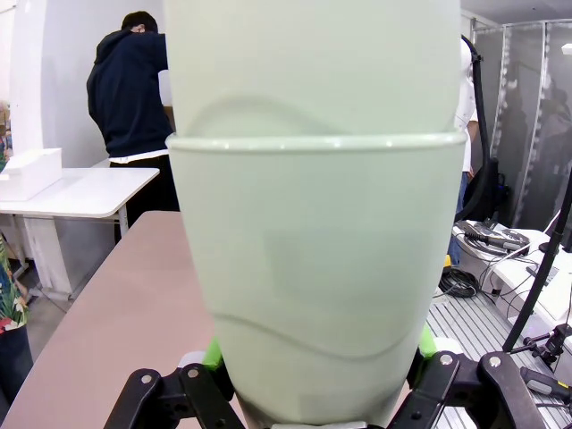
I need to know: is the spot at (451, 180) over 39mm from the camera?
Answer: Yes.
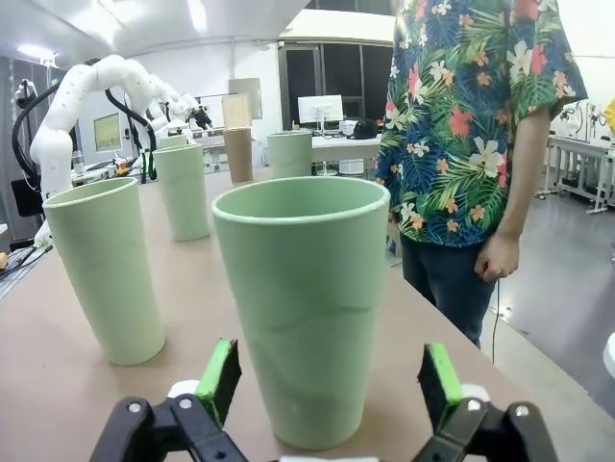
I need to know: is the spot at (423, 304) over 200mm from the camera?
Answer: Yes.
